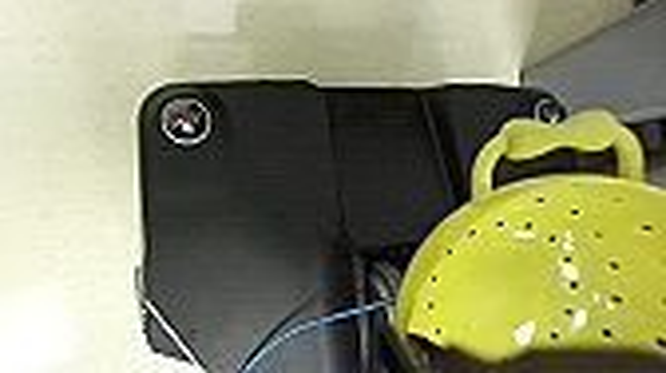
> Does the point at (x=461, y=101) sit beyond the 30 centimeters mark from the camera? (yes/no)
Yes.
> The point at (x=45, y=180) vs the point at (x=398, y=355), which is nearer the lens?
The point at (x=398, y=355).
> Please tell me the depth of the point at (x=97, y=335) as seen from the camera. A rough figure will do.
62 centimeters.
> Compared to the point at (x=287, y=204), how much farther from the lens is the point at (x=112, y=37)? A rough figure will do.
25 centimeters.
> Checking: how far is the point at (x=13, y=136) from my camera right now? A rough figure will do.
62 centimeters.
